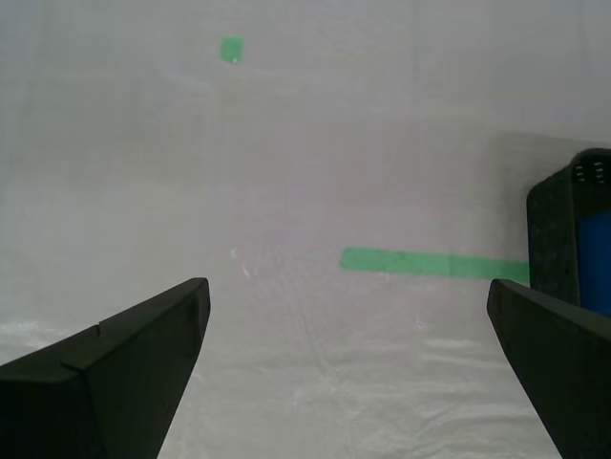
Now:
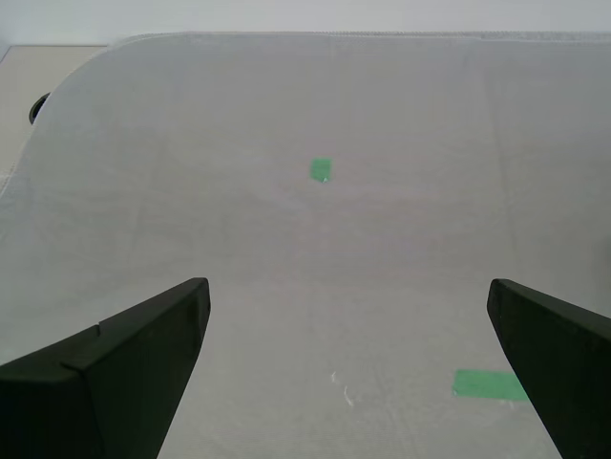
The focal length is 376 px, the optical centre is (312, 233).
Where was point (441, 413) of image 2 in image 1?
[329, 283]
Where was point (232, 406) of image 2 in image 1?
[139, 278]
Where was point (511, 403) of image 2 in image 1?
[387, 274]
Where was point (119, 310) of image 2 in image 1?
[18, 188]
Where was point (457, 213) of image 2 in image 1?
[367, 104]
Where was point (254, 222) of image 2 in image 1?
[161, 102]
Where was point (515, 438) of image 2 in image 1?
[387, 302]
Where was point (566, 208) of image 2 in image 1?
[468, 105]
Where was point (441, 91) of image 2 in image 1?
out of view
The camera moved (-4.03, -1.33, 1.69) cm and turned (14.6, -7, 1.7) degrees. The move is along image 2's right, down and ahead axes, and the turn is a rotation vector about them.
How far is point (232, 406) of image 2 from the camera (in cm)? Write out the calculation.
Match in image 1: (139, 278)
Lens distortion: small
With the camera's turn undone = (139, 278) rotated by (-14.6, 7, -1.7) degrees = (186, 381)
Disparity in x = 186 − 232 = -46 px
Pixels from centre = 186 − 312 = -126 px
Depth = (focal length × move right − pixels from centre × move ahead) ÷ disparity = (376 × (-4.03) − (-126) × 1.69) ÷ (-46) = (-1515.28 − (-212.94)) ÷ (-46) = -1302.34 ÷ (-46) = 28.3 cm
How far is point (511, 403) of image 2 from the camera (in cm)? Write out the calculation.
Match in image 1: (387, 274)
Lens distortion: small
With the camera's turn undone = (387, 274) rotated by (-14.6, 7, -1.7) degrees = (446, 376)
Disparity in x = 446 − 511 = -65 px
Pixels from centre = 446 − 312 = 134 px
Depth = (focal length × move right − pixels from centre × move ahead) ÷ disparity = (376 × (-4.03) − 134 × 1.69) ÷ (-65) = (-1515.28 − 226.46) ÷ (-65) = -1741.74 ÷ (-65) = 26.8 cm
